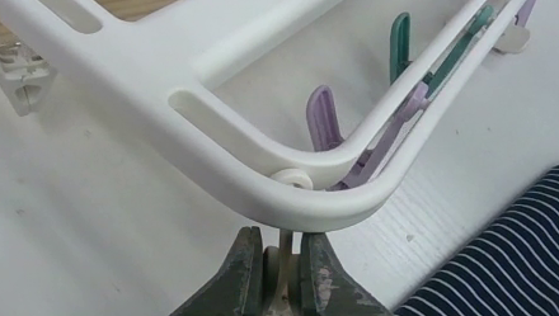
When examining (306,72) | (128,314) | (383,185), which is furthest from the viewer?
(306,72)

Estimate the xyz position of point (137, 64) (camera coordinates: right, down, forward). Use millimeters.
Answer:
(-34, -23, 135)

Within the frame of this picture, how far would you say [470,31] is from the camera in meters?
0.20

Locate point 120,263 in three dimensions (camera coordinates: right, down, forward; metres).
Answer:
(-0.065, 0.043, 0.224)

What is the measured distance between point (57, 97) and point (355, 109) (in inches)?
5.60

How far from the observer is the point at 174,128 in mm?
125

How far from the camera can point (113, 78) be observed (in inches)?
5.09

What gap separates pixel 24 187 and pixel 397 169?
16.2cm

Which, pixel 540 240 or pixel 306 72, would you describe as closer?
pixel 540 240

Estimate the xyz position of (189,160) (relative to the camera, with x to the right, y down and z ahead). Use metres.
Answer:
(-0.020, 0.001, 0.125)

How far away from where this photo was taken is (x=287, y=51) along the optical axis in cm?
28.8

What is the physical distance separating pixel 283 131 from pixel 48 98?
108 millimetres

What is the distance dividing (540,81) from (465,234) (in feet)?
0.39

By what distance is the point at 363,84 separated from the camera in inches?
11.46

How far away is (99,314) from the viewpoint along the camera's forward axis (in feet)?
0.70

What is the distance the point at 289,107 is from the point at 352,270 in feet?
0.28

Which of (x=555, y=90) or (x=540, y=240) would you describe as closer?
(x=540, y=240)

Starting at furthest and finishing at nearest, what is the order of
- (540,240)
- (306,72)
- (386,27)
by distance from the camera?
1. (386,27)
2. (306,72)
3. (540,240)

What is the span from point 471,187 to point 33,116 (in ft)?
0.70

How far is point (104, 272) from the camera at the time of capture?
0.727ft

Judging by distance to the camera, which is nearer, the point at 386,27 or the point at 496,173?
the point at 496,173

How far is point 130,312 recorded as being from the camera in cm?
21.7

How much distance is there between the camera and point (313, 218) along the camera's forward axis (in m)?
0.12
